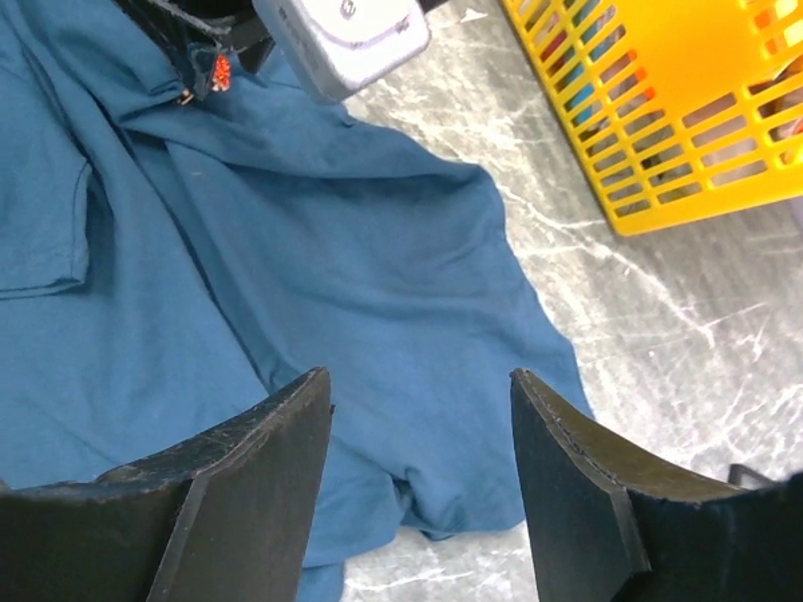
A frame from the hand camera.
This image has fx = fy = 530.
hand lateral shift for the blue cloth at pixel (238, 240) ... left by 0.124 m
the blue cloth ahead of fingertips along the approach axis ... 0.171 m
